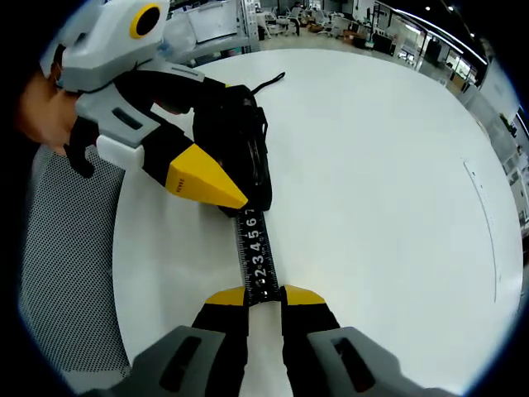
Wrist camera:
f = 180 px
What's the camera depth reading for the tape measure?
4.7 inches

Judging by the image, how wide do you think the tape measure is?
0.9 inches

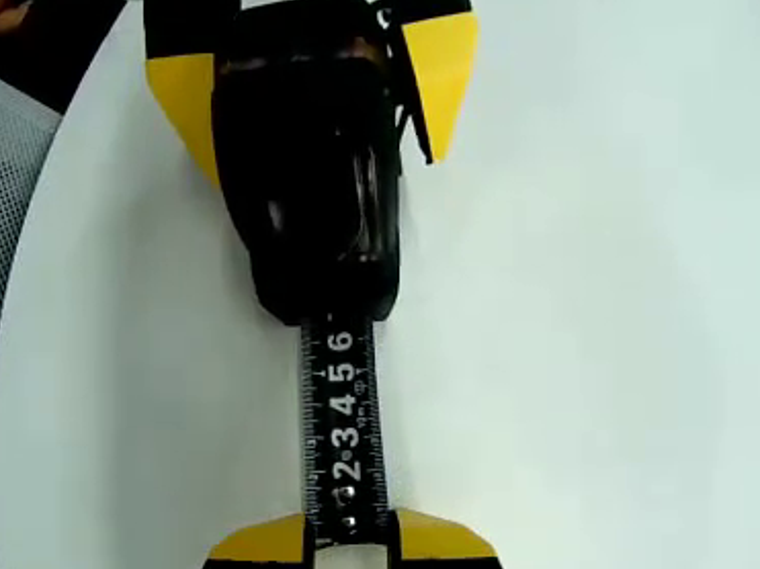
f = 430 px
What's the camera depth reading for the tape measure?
4.6 inches

